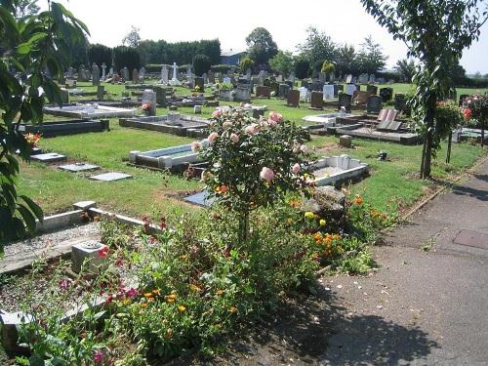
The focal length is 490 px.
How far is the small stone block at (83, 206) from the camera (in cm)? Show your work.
Edge pixels: (72, 205), (96, 204)
Physical span ≈ 36.1 cm
Span in the image = √((96 - 72)² + (205 - 204)²) = 24 px
Depth = focal length × physical span / span in the image = 490 × 36.1 / 24 = 737.0 cm
